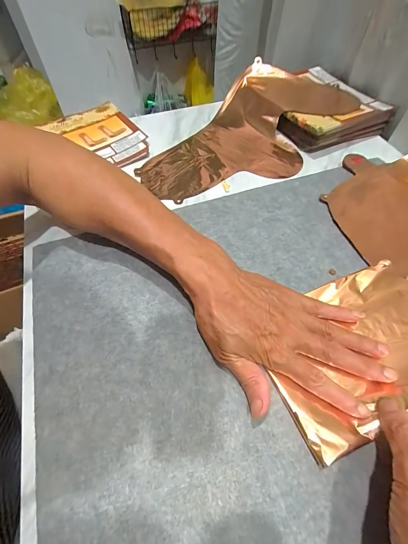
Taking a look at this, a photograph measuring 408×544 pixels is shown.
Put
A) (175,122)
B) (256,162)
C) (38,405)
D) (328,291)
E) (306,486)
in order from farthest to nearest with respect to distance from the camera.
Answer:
(175,122) → (256,162) → (328,291) → (38,405) → (306,486)

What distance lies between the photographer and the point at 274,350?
236 mm

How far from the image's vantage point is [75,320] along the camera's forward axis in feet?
0.917

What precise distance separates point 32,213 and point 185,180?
22.1 centimetres

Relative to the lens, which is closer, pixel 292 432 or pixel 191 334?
pixel 292 432

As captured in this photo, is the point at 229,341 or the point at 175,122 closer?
the point at 229,341

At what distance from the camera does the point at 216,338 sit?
24.0 cm

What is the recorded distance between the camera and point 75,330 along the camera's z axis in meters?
0.273

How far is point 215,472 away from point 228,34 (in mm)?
790

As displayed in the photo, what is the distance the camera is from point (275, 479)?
207 mm

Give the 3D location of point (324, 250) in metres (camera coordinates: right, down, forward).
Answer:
(0.146, -0.026, 0.326)

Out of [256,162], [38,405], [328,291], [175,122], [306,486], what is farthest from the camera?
[175,122]

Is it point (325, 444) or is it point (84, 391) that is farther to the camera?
point (84, 391)

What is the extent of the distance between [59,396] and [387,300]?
33.5cm

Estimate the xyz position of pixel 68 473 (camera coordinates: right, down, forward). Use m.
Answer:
(-0.105, 0.156, 0.208)

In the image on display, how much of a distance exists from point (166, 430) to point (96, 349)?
3.92 inches

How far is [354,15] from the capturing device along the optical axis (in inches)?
17.80

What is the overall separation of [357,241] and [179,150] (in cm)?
31.9

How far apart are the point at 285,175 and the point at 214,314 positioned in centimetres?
28.1

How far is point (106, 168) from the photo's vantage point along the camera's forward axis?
28.0 cm

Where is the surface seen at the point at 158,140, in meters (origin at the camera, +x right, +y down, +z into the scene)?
(-0.082, -0.236, 0.481)

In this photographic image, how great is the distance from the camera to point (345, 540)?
18.6 cm

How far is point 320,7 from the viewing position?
540 millimetres
